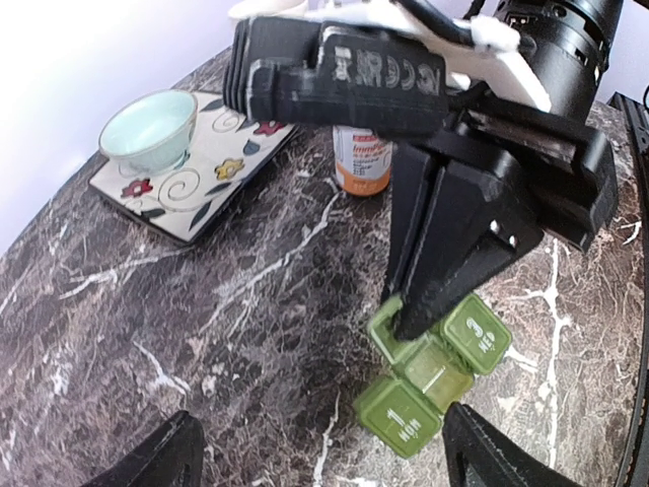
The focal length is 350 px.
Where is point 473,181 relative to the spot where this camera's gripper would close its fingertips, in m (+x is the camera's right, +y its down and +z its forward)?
(0.048, -0.074, 0.010)

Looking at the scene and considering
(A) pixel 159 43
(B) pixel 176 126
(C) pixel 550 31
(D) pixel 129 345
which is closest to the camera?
(C) pixel 550 31

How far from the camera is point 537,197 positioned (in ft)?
0.354

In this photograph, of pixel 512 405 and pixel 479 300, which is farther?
pixel 512 405

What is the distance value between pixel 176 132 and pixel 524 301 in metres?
0.352

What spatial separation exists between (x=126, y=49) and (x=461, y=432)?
1.995 ft

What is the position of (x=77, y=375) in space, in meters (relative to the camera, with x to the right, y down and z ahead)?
(-0.217, 0.119, 0.250)

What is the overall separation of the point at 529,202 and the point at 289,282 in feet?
0.683

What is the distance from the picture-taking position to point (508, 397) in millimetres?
213

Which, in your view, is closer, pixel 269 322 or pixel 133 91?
pixel 269 322

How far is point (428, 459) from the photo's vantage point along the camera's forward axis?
0.198 meters

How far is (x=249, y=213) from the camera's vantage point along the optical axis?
1.091ft

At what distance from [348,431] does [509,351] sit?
0.446 ft

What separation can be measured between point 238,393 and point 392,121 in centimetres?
22.6

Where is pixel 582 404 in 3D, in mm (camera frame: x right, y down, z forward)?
(208, 124, 196)

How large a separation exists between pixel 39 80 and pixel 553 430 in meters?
0.676

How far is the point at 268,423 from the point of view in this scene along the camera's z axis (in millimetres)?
224

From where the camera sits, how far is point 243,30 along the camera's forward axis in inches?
2.48

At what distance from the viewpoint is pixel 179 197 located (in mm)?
343

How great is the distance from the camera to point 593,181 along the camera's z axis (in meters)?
0.079

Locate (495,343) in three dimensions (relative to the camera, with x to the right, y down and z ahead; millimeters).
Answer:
(93, 51, 159)

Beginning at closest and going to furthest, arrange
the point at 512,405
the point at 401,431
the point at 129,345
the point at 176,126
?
1. the point at 401,431
2. the point at 512,405
3. the point at 129,345
4. the point at 176,126

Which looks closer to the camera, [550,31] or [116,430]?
[550,31]

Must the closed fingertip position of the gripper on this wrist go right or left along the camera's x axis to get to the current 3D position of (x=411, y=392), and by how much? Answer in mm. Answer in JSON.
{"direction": "right", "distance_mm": 44}

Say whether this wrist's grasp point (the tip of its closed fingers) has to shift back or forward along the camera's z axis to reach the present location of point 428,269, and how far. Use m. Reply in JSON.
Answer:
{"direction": "forward", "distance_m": 0.032}

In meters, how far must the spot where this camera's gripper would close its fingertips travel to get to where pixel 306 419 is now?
0.148

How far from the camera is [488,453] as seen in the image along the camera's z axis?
63 millimetres
